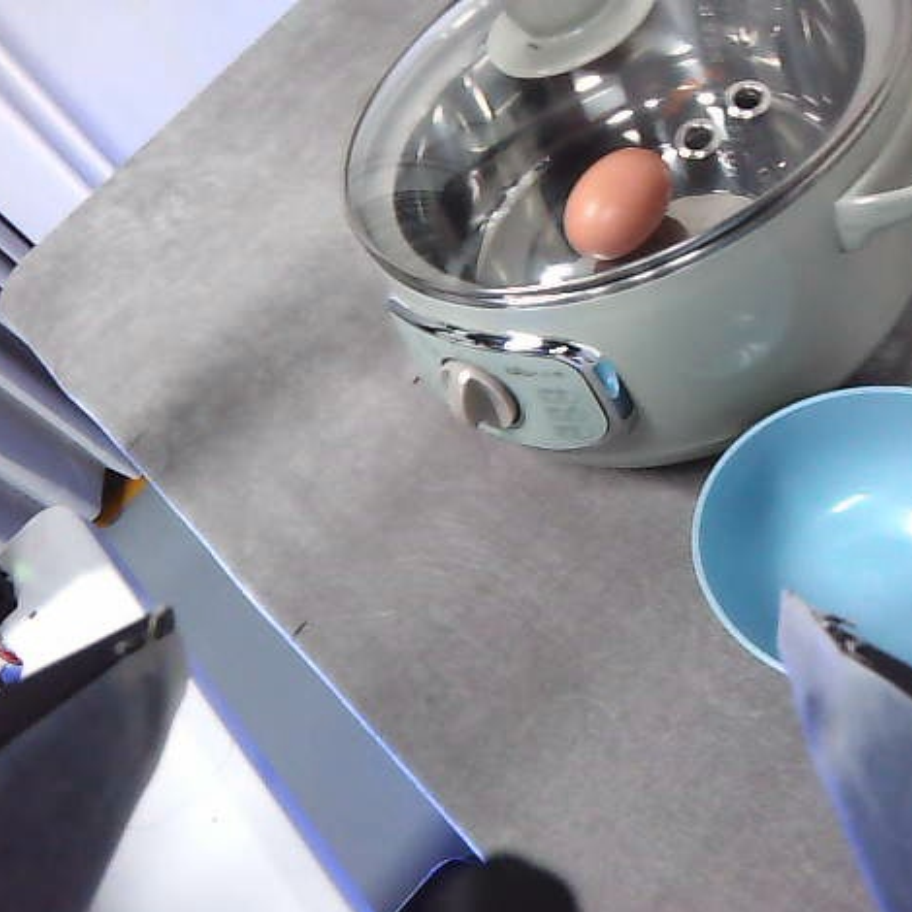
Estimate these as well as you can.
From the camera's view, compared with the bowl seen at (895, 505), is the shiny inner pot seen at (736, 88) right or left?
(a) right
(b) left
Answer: (b)
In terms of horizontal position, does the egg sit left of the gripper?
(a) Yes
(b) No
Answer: (b)
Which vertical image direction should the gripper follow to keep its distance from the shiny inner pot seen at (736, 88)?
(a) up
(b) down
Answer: (b)
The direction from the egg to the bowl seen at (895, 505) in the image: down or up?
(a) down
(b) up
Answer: (a)
